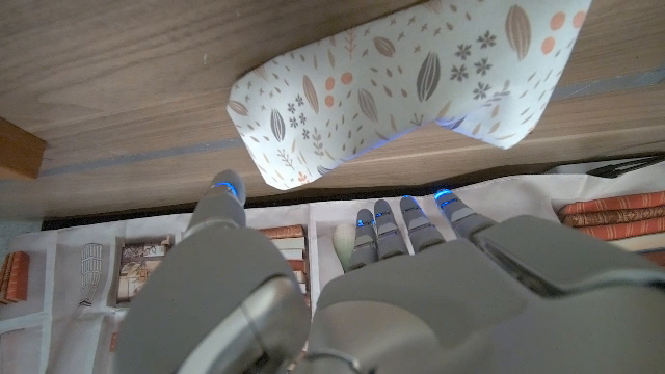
Operator: Can you tell if the spot at (106, 296) is closer to the camera than the spot at (408, 150)?
(1) Yes (2) No
Robot: 2
Operator: Tell me the distance from the viewpoint to the spot at (453, 100).
(1) 109 mm (2) 203 mm
Robot: 1
Operator: Out of the spot at (605, 193) and the spot at (377, 23), which is closer in?
(1) the spot at (377, 23) (2) the spot at (605, 193)
Robot: 1
Operator: What's the distance to the spot at (209, 45) from the camera position?
(1) 276 mm (2) 139 mm
Robot: 2
